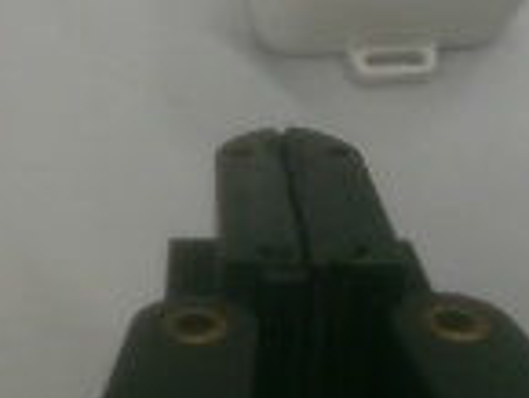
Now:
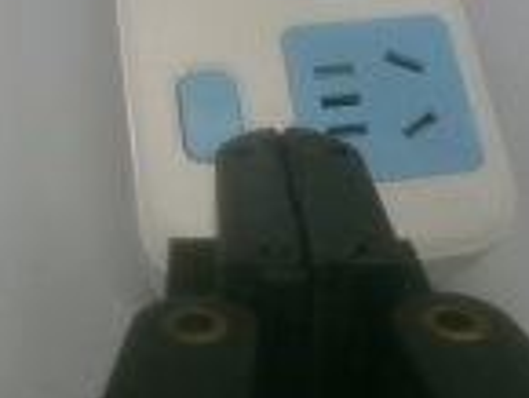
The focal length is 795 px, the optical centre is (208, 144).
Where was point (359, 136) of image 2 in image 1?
out of view
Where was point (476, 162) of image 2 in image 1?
out of view
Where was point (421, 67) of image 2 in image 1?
out of view
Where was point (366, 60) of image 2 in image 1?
out of view
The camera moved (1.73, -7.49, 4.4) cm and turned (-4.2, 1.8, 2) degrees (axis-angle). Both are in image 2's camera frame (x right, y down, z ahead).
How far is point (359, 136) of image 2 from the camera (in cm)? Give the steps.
Match in image 1: out of view, so can't triangulate
Depth ≈ 15.1 cm
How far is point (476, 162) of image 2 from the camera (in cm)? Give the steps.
Match in image 1: out of view, so can't triangulate
Depth ≈ 15.0 cm
